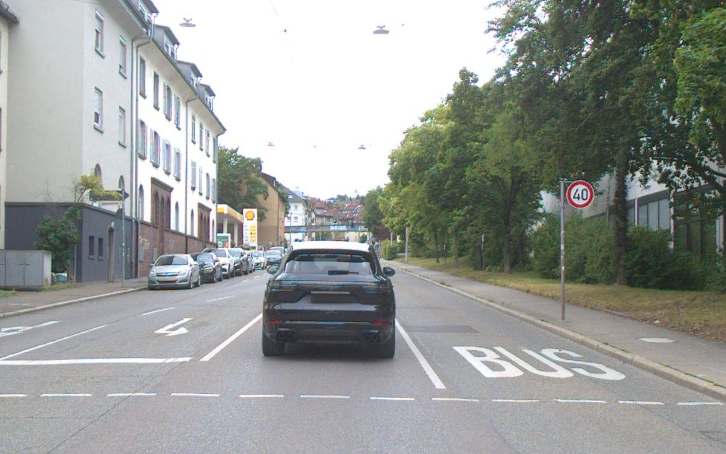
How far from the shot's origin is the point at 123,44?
4590cm

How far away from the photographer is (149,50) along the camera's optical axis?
5022 cm

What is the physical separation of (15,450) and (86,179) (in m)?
30.0

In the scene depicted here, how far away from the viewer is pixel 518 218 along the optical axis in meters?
50.2

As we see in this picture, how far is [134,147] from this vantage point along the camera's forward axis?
48.1m

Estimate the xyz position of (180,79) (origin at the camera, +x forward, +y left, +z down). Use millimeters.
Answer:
(57899, 10888, -8397)

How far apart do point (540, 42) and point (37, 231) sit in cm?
2084

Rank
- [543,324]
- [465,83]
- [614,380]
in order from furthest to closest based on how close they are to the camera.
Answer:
[465,83]
[543,324]
[614,380]

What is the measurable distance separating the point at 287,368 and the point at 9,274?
23.9 metres

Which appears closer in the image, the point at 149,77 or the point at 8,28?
the point at 8,28

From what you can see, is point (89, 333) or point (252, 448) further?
point (89, 333)

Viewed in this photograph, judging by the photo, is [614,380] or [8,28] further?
[8,28]

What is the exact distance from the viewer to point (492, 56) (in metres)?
30.3

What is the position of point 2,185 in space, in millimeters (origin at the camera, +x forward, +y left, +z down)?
(38009, 14168, -1526)

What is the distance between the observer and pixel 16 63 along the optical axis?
38.9m

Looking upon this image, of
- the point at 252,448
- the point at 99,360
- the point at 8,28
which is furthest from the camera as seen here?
the point at 8,28

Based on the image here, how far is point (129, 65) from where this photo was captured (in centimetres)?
4719

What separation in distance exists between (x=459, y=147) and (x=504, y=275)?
6.36 metres

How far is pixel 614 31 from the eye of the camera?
77.0ft

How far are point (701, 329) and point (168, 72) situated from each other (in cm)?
4292

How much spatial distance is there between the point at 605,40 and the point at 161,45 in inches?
1462

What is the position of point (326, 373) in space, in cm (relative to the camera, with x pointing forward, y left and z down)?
(1277, 48, 185)

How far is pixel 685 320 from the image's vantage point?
1881 cm
